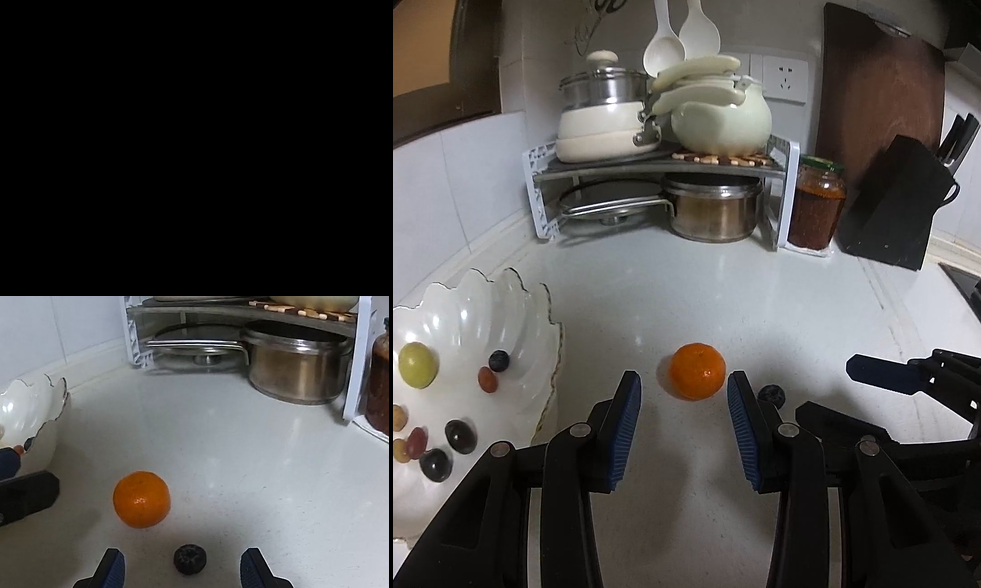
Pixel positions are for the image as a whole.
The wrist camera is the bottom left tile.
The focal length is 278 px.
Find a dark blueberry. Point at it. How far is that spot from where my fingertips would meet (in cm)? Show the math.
Where the fingertips would meet: at (184, 555), depth ~ 12.9 cm
Dark blueberry: at (190, 559), depth ~ 17.6 cm
Forward = object depth - fingertip depth = 17.6 - 12.9 = 4.7 cm
Right of the fingertips ~ 0.4 cm
Down from the fingertips ~ 1.6 cm
Distance = sqrt(forward**2 + right**2 + down**2) = sqrt(4.7**2 + 0.4**2 + 1.6**2) = 5.0 cm
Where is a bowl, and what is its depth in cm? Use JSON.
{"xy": [34, 404], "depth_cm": 34.1}
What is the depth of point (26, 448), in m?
0.30
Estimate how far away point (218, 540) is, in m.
0.20
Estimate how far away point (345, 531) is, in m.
0.19
